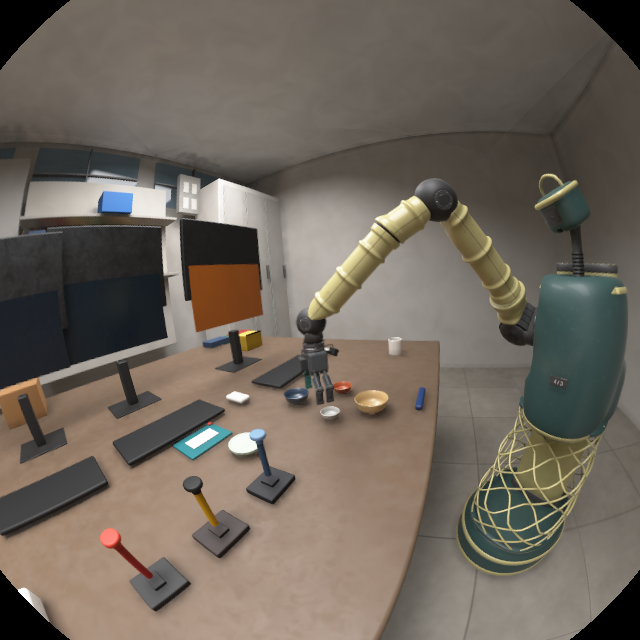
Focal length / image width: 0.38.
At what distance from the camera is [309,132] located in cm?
238.8

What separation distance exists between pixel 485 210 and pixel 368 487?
311.5 cm

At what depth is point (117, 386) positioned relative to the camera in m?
1.094

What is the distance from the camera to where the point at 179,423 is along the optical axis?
0.727 m

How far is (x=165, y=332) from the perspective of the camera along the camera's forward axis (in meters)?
1.073

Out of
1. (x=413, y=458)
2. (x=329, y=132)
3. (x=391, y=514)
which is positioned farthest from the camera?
(x=329, y=132)

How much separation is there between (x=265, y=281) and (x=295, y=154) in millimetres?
1911

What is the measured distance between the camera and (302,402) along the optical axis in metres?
0.896

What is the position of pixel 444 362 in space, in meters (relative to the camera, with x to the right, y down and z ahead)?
(1.610, 0.550, 2.853)

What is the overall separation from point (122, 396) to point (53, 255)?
0.799 m

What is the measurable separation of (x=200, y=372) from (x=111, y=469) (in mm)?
912

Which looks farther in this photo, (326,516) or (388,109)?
(388,109)

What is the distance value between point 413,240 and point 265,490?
2.982 m

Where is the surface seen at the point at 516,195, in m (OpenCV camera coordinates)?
(2.393, -1.516, 2.023)

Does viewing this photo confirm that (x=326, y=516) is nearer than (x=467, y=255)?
Yes

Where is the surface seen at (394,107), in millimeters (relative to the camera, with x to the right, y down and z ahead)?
(806, -2300, 1855)

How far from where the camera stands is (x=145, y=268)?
3.157 ft

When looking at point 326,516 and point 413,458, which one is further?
point 413,458

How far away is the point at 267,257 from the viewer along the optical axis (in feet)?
10.777

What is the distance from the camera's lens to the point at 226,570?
246mm

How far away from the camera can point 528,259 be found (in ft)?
6.977

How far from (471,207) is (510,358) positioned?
194.1 cm

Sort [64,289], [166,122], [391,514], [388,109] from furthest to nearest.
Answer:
[388,109] → [166,122] → [64,289] → [391,514]
